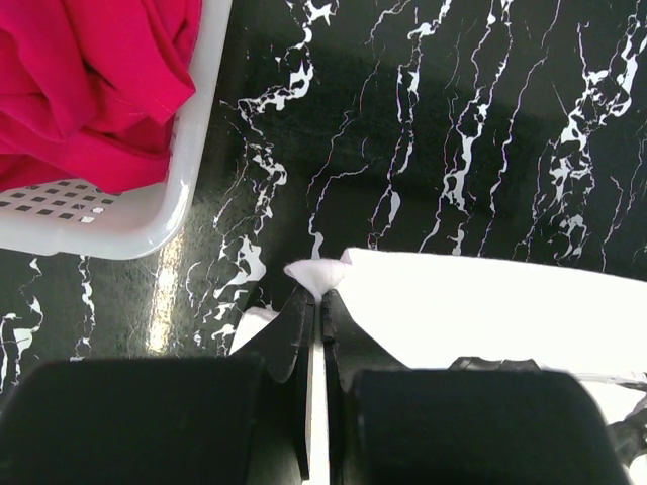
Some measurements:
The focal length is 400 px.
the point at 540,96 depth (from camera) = 34 centimeters
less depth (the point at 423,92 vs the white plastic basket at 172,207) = the white plastic basket at 172,207
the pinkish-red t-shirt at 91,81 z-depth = 19 centimeters
